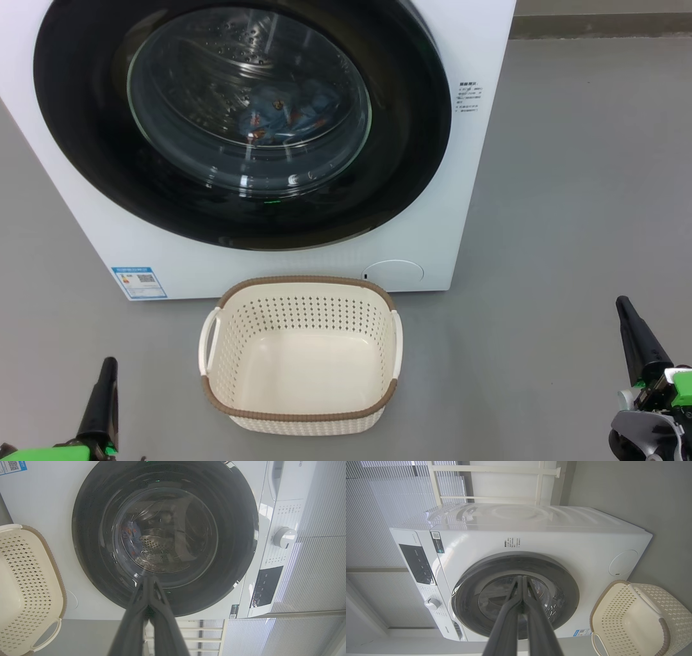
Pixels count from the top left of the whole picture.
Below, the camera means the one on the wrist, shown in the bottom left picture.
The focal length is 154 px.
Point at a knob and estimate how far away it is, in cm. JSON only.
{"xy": [284, 537], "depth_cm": 39.7}
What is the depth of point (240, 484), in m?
0.329
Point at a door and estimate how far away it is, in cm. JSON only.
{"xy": [234, 537], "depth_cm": 38.4}
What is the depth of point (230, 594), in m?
0.496
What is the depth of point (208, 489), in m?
0.350
